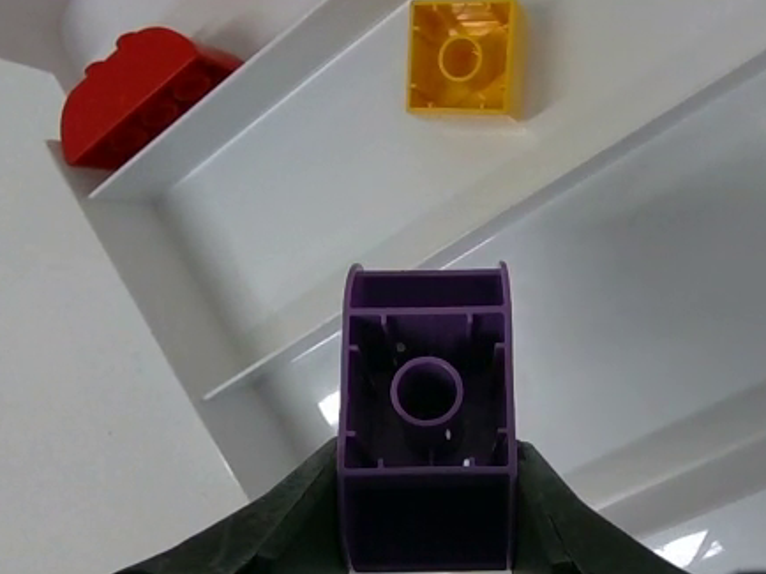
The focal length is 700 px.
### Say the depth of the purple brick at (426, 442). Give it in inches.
About 4.9 inches.

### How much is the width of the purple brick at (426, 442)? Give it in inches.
That'd be about 1.2 inches.

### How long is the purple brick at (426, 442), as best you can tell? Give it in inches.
Best guess, 2.2 inches.

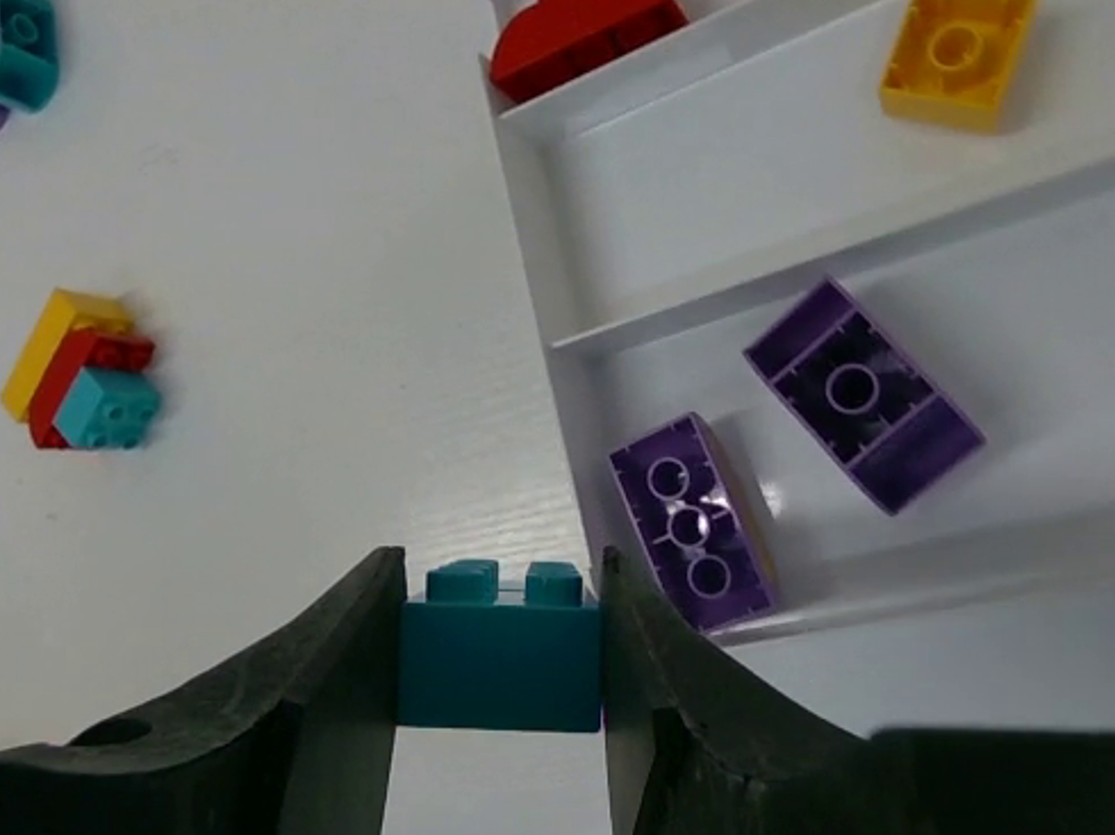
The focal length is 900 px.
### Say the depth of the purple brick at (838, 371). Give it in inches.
About 9.2 inches.

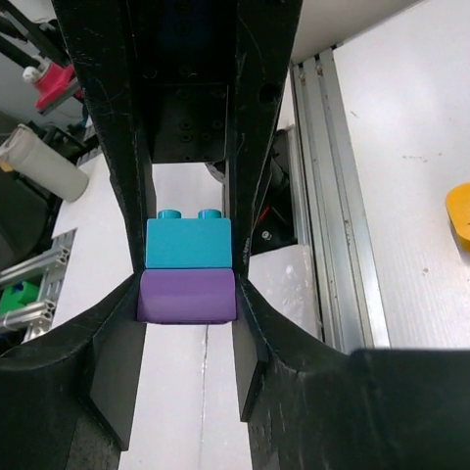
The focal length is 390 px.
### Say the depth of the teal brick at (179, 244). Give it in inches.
About 5.6 inches.

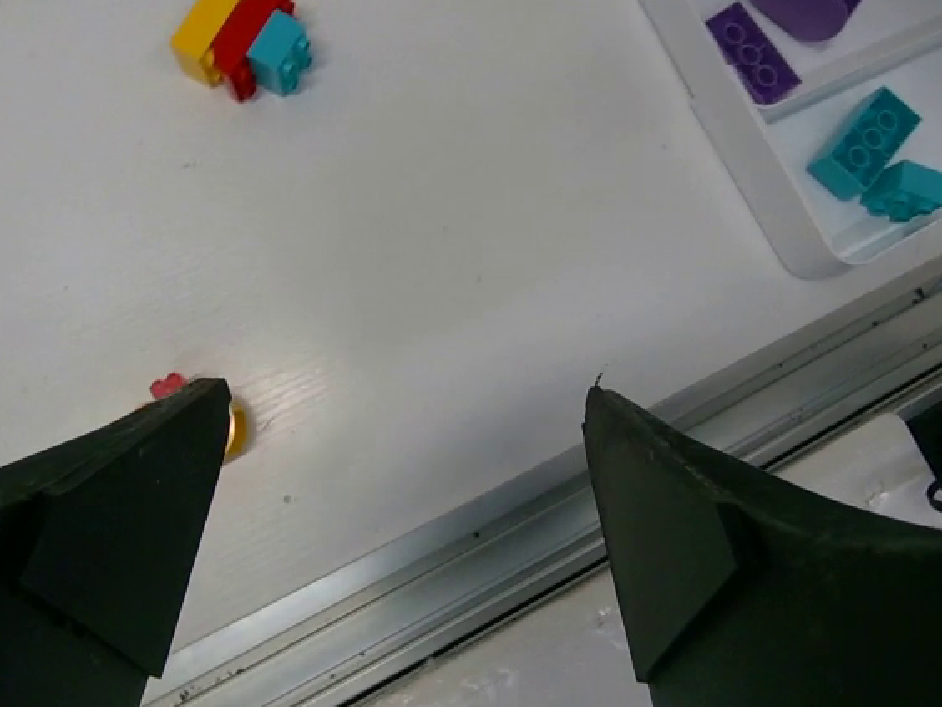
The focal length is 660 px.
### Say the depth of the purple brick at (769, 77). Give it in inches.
About 15.4 inches.

